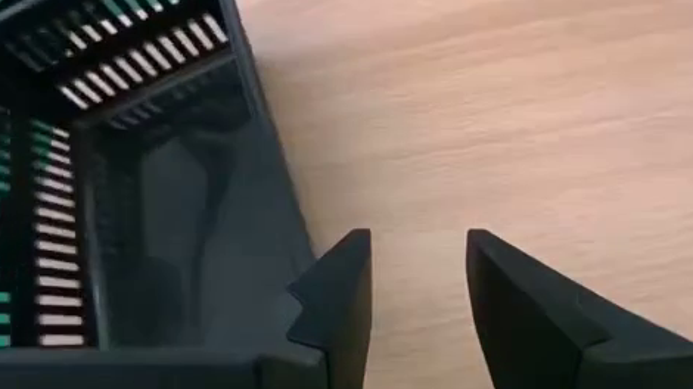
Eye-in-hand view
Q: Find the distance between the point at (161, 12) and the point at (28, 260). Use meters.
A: 0.108 m
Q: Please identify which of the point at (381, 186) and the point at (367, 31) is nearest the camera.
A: The point at (381, 186)
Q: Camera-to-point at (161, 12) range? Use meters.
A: 0.197 m
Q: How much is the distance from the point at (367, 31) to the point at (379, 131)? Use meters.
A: 0.051 m
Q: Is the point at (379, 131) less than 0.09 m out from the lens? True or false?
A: False
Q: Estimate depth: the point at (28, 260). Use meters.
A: 0.181 m
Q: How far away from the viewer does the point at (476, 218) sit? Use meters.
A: 0.162 m
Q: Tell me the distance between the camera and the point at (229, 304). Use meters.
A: 0.179 m
